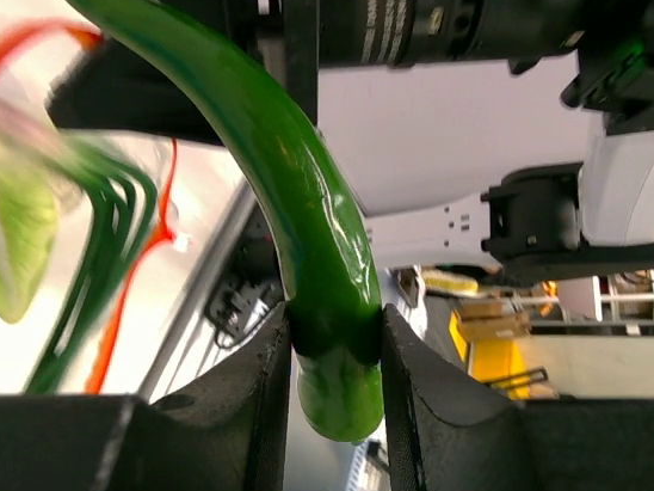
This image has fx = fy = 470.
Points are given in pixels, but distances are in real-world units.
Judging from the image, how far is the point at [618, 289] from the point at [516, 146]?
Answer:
about 395 cm
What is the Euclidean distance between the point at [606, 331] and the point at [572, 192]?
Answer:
about 442 cm
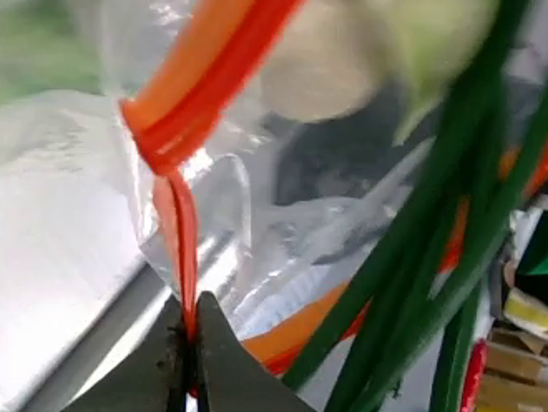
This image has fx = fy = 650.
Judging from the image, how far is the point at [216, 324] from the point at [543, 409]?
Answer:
about 450 cm
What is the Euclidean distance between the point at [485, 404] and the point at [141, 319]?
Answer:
about 433 cm
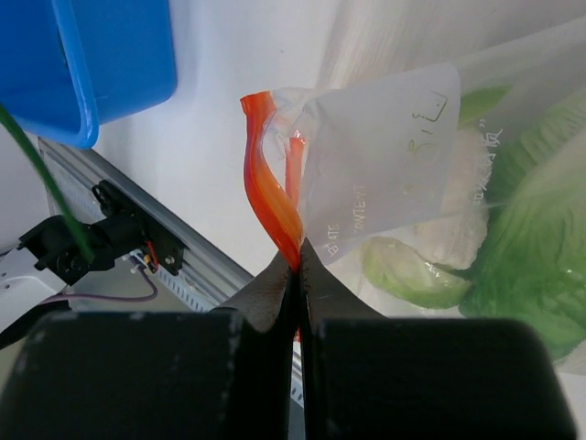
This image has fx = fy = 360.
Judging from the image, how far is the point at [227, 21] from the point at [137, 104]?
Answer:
about 12 cm
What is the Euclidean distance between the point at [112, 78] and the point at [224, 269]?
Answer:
about 28 cm
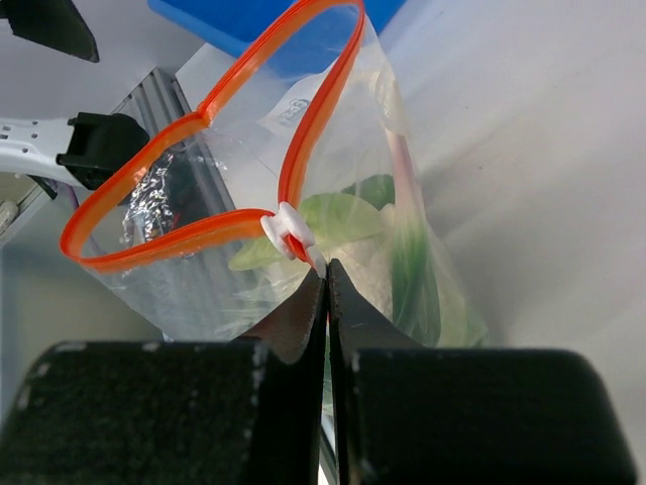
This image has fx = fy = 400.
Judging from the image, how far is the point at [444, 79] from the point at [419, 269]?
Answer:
about 29 cm
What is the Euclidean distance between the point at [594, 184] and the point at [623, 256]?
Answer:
about 6 cm
